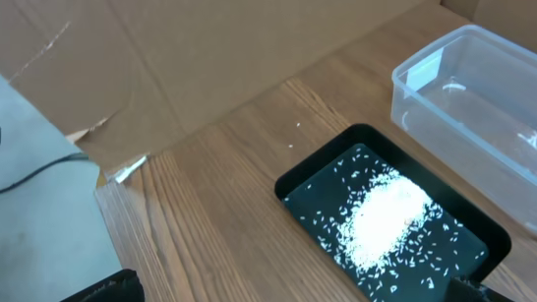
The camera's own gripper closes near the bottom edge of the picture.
How far away along the pointing direction is the black tray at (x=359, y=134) from the gripper fingertips? Write numbers in words.
forty-two centimetres
Looking at the image, how far left or right of the fingertips is the black tray? Write numbers in words.
right: ten centimetres
